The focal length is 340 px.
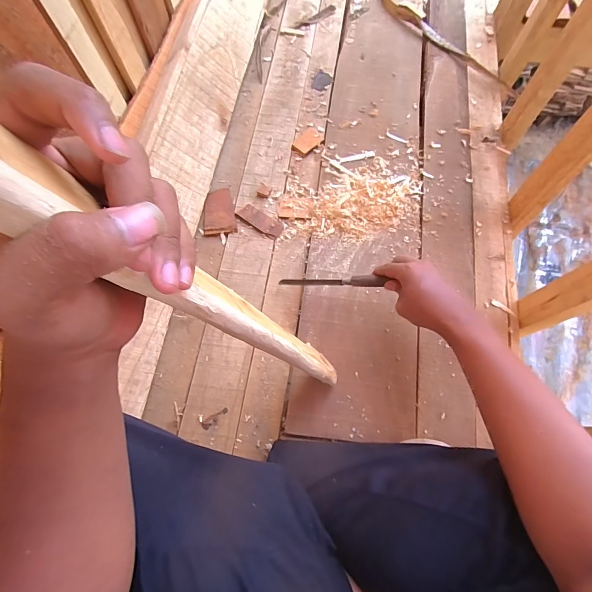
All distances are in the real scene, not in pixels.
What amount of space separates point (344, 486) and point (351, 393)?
15.5 cm

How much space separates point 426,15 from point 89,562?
115.9 cm

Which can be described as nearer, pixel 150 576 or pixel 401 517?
pixel 150 576

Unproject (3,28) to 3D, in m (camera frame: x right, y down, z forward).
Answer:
(-0.325, -0.297, 0.379)

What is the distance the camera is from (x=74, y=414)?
0.18 metres

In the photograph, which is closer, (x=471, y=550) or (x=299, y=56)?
(x=471, y=550)

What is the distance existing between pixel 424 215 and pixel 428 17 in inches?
22.91

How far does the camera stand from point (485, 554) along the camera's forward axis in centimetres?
30.5

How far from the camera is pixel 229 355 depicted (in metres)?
0.55

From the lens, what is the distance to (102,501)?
0.21m

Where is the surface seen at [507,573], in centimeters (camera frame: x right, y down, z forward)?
(18.1, 23.8, 29.2)

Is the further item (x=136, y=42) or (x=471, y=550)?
(x=136, y=42)

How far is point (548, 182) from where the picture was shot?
0.55m

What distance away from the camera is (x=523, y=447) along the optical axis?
1.024ft

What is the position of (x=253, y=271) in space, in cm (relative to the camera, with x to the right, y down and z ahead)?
(-7.5, -4.4, 60.6)

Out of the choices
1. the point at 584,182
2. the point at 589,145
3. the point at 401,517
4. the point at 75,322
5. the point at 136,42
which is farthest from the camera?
the point at 584,182

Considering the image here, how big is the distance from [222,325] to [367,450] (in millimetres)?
322

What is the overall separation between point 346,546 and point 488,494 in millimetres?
154

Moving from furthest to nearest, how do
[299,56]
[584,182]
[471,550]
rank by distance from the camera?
[584,182] → [299,56] → [471,550]

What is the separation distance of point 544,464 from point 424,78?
0.80 metres

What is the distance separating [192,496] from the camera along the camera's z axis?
0.31 meters

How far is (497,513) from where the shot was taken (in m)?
0.32

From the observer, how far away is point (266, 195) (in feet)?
2.16
